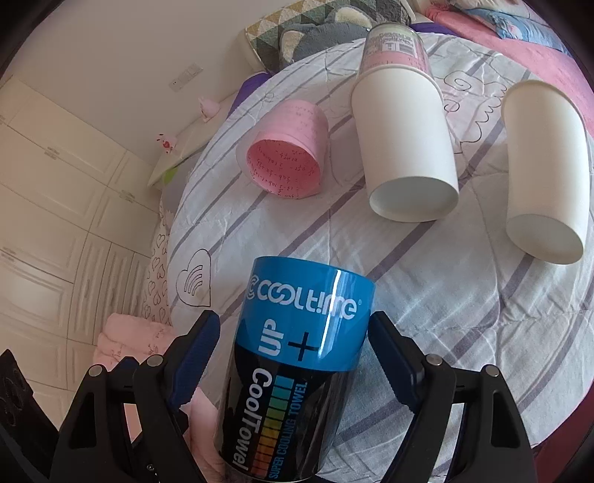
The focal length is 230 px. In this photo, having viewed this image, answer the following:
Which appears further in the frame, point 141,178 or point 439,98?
point 141,178

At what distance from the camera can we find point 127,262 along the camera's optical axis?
1.421 meters

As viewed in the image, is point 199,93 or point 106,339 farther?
point 199,93

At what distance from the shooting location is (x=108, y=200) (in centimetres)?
129.5

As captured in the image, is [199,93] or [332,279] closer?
[332,279]

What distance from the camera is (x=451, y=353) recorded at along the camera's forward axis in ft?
0.298

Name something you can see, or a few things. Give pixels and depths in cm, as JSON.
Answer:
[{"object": "round quilted table", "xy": [427, 297], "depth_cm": 11.0}, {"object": "pink cup", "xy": [290, 156], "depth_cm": 20.3}]

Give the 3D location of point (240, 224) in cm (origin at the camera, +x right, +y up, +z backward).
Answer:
(-5.0, 2.9, -21.1)

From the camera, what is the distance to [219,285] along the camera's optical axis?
0.196 m

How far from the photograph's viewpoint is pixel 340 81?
220mm

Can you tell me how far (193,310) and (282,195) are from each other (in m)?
0.139

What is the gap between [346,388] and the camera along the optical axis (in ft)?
0.293

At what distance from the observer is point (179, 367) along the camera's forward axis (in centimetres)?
6.9

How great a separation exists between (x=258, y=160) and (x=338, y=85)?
6.14 inches

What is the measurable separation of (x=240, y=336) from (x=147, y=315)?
4.371 feet

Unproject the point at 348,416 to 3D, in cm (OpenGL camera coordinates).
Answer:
(3.3, -9.4, -10.6)

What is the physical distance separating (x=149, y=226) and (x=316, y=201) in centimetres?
188.5

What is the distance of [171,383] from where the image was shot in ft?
0.202
